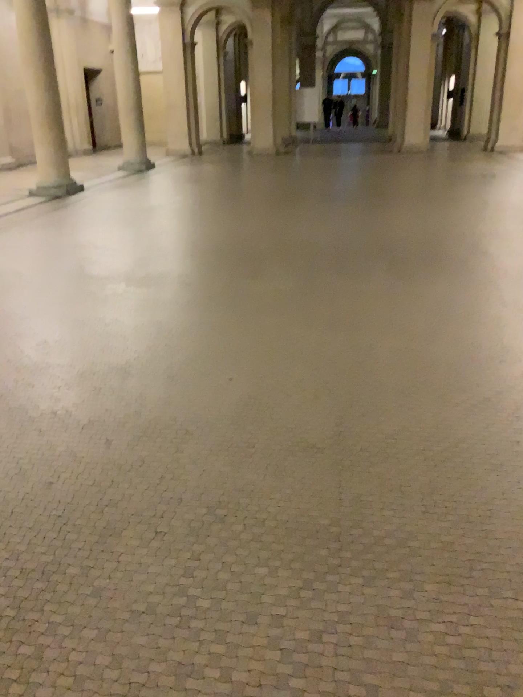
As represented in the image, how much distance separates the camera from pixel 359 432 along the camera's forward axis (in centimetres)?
267

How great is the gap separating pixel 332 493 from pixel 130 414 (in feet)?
3.70

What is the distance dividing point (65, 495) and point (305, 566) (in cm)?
100

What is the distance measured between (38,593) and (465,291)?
3694 mm

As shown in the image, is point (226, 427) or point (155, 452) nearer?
point (155, 452)

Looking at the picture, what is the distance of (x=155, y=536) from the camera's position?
206cm

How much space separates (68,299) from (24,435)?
1988 millimetres

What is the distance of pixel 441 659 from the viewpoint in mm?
1596

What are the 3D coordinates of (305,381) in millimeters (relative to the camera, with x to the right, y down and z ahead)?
(245, 221, 3170)

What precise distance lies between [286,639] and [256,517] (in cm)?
53

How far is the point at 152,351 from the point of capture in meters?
3.59

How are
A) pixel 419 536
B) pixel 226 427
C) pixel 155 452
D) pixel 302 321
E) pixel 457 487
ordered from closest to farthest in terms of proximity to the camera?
pixel 419 536 → pixel 457 487 → pixel 155 452 → pixel 226 427 → pixel 302 321

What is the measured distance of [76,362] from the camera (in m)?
3.46

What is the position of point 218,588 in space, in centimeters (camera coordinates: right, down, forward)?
(-14, 79, 184)

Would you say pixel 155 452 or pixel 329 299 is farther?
pixel 329 299

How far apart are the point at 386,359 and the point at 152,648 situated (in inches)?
86.1

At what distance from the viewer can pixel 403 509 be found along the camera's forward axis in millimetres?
2178

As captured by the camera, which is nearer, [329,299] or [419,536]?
[419,536]

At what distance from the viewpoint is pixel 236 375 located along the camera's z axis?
3250 mm

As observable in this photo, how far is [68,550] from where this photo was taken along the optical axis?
201cm

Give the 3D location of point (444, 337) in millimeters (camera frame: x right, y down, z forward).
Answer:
(1168, -21, 3676)

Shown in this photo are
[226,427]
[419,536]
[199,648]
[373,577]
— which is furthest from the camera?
[226,427]

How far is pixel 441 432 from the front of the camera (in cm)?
265
